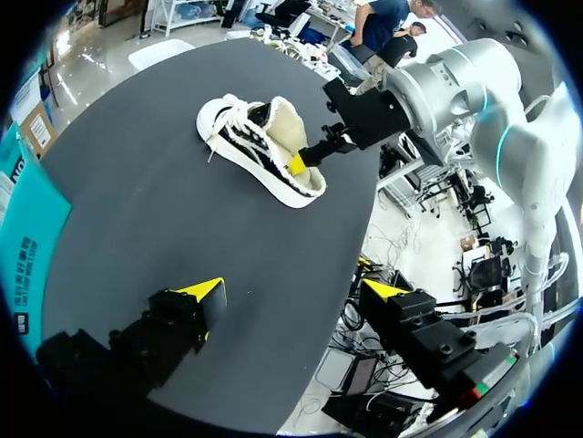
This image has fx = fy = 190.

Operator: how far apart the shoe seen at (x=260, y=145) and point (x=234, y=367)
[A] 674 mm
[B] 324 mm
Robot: B
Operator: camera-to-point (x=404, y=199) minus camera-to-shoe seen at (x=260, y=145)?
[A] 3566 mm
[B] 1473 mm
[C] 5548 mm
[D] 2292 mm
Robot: B
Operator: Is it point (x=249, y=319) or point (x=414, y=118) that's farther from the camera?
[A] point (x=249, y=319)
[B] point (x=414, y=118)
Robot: A
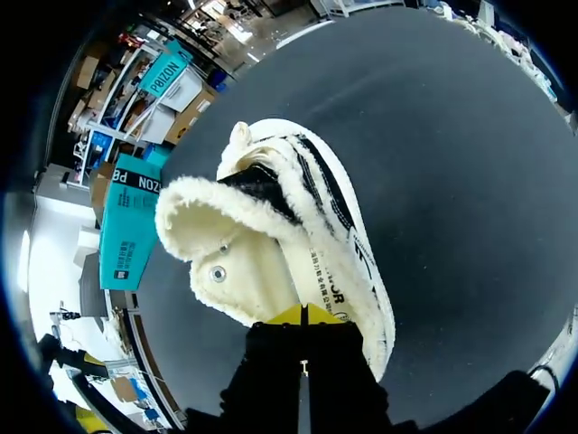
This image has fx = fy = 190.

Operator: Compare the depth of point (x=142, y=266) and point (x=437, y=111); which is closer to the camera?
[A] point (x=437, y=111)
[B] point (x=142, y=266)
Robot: A
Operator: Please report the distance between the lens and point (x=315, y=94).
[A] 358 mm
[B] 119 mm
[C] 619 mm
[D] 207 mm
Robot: D
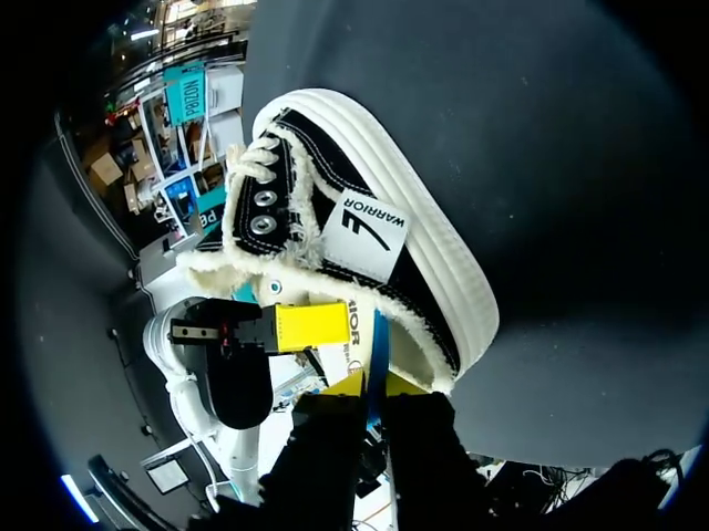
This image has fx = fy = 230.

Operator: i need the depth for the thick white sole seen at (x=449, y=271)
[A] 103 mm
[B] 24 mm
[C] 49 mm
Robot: A
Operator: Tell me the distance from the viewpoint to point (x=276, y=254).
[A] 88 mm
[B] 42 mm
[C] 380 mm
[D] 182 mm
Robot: A
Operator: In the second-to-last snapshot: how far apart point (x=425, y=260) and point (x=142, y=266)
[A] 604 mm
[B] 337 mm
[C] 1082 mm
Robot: A
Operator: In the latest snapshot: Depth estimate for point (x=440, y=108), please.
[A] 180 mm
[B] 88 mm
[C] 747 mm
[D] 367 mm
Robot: B
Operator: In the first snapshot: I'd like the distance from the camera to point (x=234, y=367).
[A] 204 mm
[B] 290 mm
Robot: A
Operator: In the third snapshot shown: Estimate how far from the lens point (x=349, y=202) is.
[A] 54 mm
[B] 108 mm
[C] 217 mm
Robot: B
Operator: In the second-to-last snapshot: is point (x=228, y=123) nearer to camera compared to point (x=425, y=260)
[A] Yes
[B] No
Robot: B
